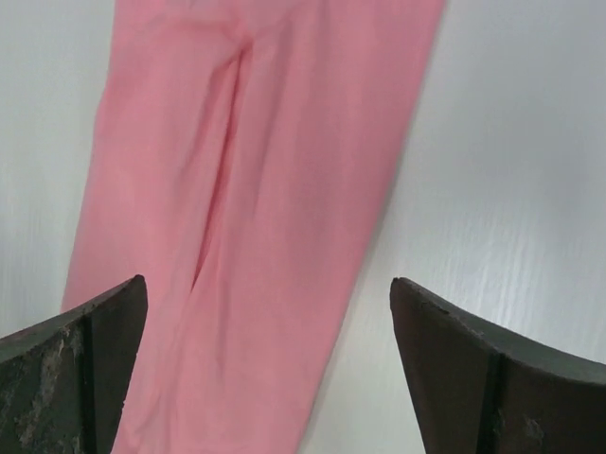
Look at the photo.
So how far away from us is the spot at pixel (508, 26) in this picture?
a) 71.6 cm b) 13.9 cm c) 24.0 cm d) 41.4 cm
c
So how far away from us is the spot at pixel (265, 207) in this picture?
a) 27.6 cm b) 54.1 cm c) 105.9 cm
a
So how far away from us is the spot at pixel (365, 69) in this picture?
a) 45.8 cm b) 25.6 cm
b
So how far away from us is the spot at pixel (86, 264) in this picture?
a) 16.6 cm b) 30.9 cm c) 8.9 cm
b
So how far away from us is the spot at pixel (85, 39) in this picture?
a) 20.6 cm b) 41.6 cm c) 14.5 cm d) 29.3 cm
d
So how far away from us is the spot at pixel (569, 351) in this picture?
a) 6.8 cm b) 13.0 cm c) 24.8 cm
c
